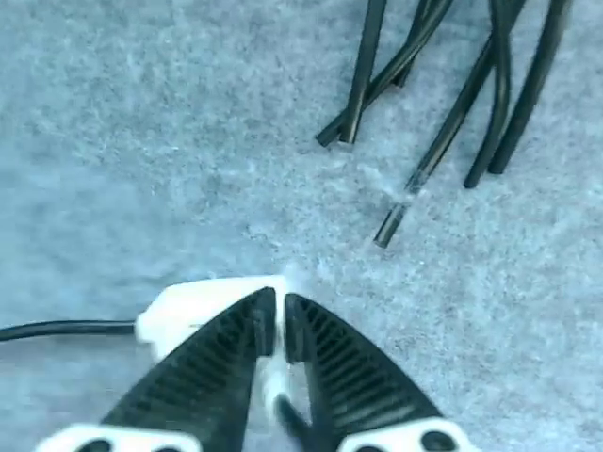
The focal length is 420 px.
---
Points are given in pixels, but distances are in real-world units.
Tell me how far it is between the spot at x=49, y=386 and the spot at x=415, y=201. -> 6.6 in
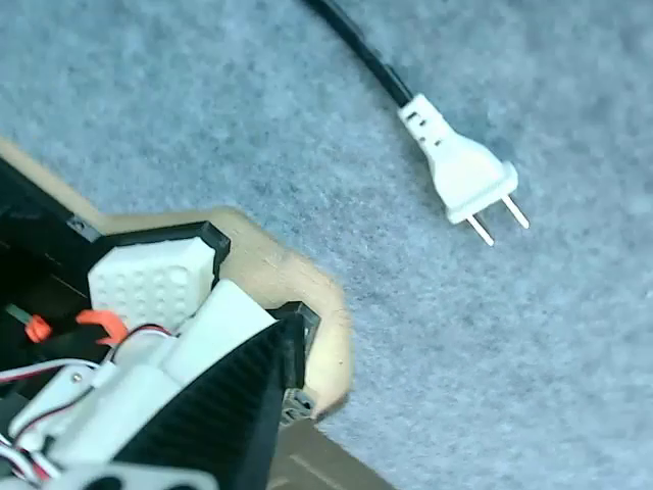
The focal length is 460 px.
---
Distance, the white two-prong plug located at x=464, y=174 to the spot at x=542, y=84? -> 1.3 in
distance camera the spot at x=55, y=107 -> 6.5 in
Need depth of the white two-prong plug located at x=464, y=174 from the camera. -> 5.4 in
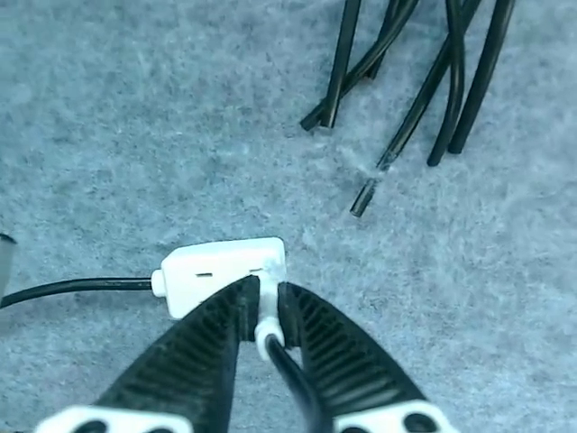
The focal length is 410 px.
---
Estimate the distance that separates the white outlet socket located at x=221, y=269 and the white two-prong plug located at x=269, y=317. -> 2.0 in
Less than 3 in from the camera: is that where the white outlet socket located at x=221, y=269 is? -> no
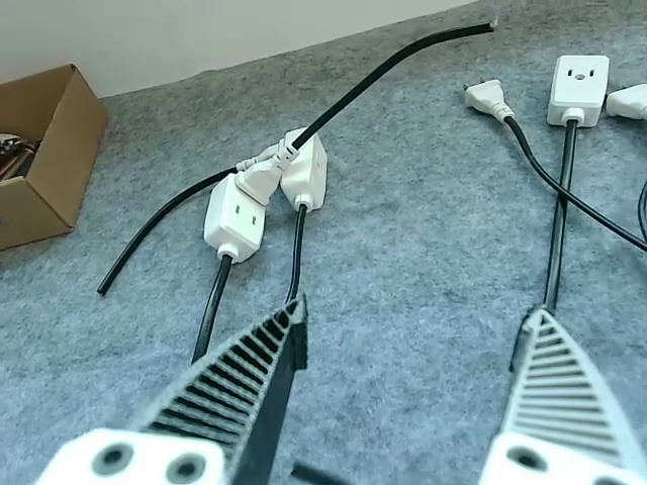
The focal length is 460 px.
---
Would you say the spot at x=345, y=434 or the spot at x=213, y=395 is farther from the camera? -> the spot at x=345, y=434
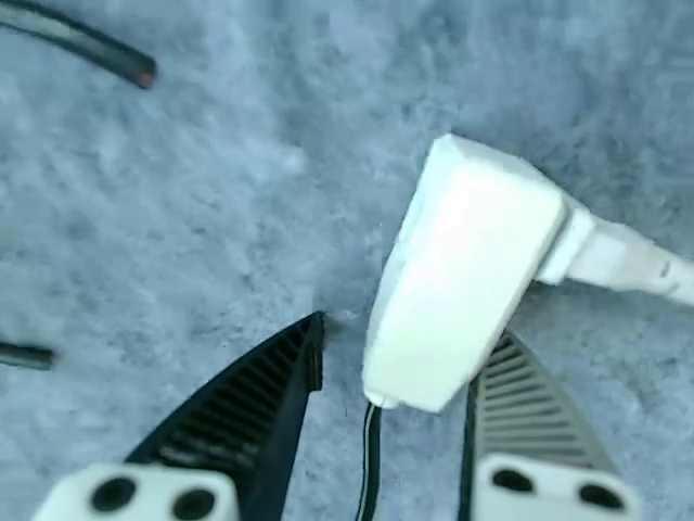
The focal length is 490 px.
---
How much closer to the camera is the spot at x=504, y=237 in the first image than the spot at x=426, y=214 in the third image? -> 1.1 in
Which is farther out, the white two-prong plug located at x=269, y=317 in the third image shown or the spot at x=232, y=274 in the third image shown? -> the spot at x=232, y=274 in the third image shown
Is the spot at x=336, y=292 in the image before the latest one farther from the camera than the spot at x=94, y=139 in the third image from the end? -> yes
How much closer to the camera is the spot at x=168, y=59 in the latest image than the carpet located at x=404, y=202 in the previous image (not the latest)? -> 6.7 in
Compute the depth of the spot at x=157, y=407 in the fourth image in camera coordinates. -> 3.4 in
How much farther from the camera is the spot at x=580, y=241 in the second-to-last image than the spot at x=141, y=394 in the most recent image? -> 3.7 in
